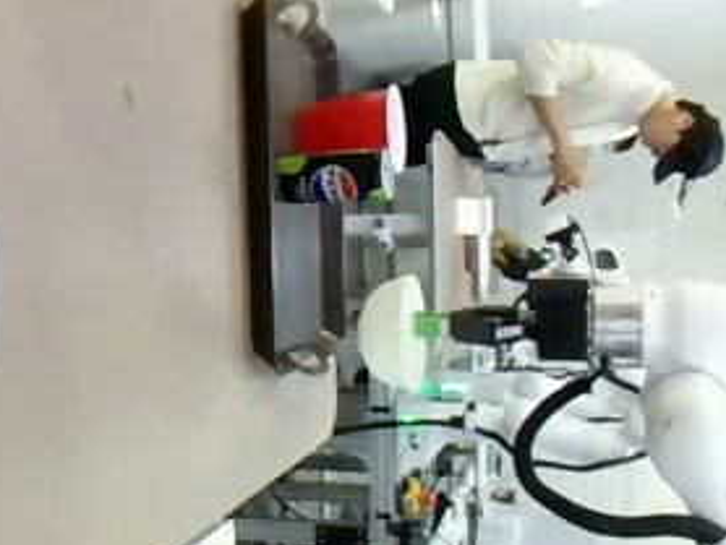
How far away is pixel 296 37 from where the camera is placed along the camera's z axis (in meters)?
1.048

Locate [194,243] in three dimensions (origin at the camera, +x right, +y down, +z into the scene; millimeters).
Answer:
(-141, -26, 791)

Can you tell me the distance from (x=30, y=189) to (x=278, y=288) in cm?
44.5

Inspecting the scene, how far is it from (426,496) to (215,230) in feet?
7.084

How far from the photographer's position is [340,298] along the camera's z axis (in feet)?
3.905

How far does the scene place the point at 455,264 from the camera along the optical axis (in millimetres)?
2710

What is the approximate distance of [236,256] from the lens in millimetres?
895

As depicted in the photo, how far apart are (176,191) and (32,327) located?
23.7 centimetres

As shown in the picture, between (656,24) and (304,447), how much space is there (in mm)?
4139

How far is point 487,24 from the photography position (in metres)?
4.561

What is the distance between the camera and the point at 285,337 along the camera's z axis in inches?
38.70

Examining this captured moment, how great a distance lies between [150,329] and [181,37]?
249mm

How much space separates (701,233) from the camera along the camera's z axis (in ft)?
16.128

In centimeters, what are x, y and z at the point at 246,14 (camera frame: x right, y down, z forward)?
(-10.8, -25.8, 91.6)

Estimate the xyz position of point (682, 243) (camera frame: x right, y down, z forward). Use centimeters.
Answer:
(172.2, -19.0, 492.6)

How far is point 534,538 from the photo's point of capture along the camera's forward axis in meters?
2.927

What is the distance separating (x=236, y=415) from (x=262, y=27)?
0.378 meters

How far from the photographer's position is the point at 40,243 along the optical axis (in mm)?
551
